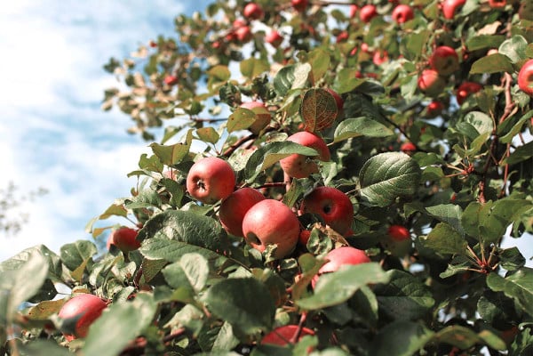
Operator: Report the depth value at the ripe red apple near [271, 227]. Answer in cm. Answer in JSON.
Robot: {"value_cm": 71.3}
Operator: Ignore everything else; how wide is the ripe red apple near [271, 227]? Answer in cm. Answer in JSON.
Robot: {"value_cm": 6.4}
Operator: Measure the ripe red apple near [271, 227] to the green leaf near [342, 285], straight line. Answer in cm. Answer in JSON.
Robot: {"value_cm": 16.0}
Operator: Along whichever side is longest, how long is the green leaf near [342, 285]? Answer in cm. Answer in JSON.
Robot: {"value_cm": 7.9}
